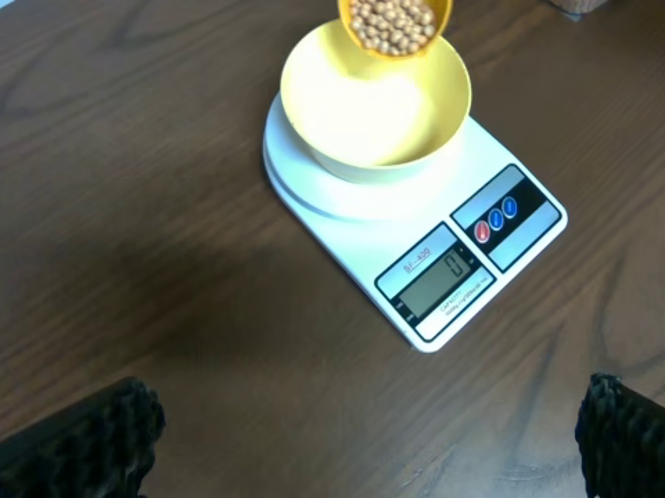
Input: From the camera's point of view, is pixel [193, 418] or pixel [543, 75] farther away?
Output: pixel [543, 75]
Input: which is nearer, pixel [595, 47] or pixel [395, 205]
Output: pixel [395, 205]
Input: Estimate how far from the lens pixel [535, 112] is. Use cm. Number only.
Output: 36.5
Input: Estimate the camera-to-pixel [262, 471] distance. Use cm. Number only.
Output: 28.1
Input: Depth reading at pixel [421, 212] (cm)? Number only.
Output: 31.4
